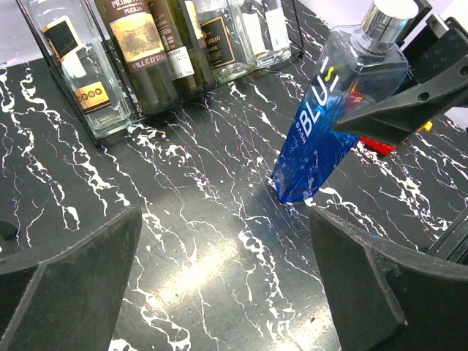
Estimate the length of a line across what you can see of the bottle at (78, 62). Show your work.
Physical size: about 6.3 cm
Edges: (63, 71), (103, 50)
Apparent size = sqrt((103 - 63)^2 + (71 - 50)^2) = 45 px
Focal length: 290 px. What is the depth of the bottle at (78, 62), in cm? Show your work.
Distance = focal length * physical size / apparent size = 290 * 6.3 / 45 = 40.6 cm
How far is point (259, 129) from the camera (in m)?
0.545
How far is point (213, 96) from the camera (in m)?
0.569
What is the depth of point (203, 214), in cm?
44.1
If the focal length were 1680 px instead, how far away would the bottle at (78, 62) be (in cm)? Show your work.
Distance = focal length * physical size / apparent size = 1680 * 6.3 / 45 = 235.2 cm
